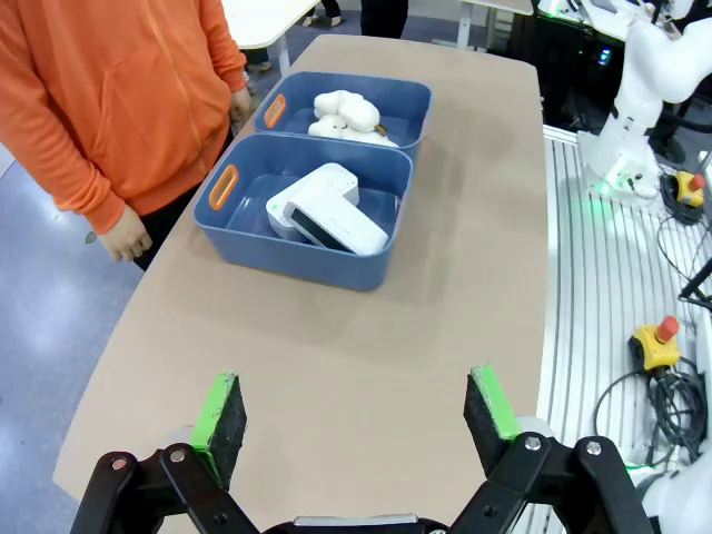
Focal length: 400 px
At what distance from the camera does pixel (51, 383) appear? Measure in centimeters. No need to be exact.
139 centimeters
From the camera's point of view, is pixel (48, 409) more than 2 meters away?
No
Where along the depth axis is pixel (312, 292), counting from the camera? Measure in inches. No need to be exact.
22 inches
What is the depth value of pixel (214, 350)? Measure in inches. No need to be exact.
20 inches
